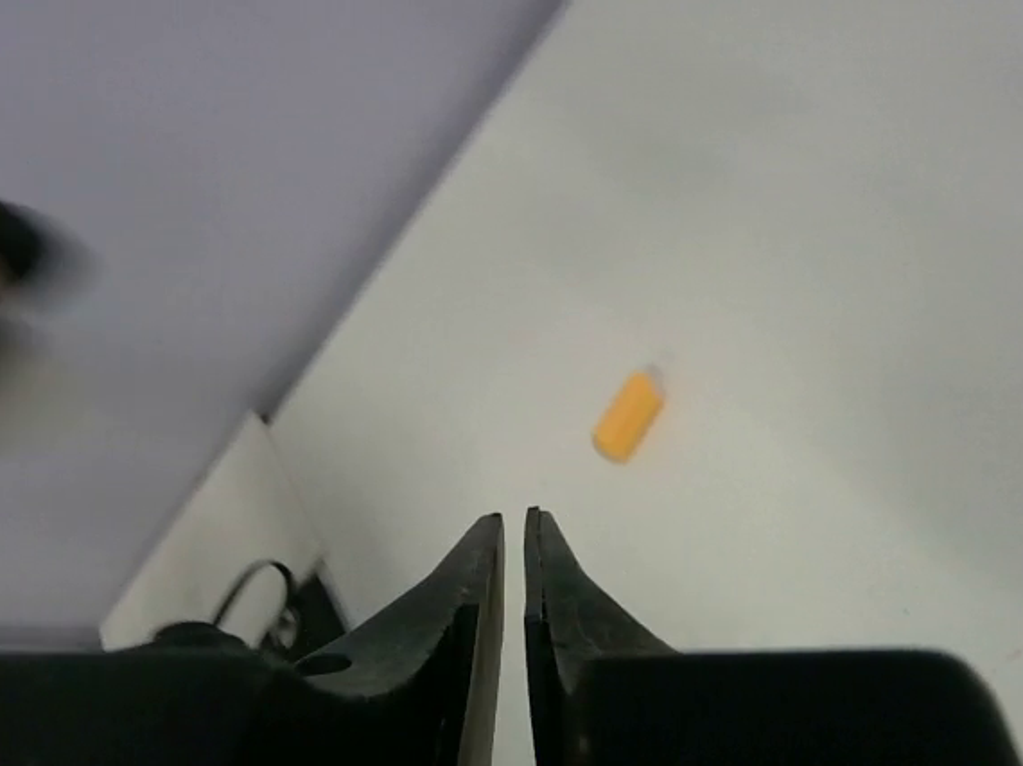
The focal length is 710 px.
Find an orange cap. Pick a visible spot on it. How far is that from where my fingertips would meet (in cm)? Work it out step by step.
Where the fingertips would meet: at (515, 527), depth ~ 14.9 cm
Orange cap: at (627, 413), depth ~ 35.9 cm
Forward = object depth - fingertip depth = 35.9 - 14.9 = 21.0 cm
Right of the fingertips ~ 4.9 cm
Down from the fingertips ~ -3.1 cm
Total distance = sqrt(forward**2 + right**2 + down**2) = sqrt(21.0**2 + 4.9**2 + (-3.1)**2) = 21.8 cm
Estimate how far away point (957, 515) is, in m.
0.271
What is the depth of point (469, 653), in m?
0.081
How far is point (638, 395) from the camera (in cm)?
36.0
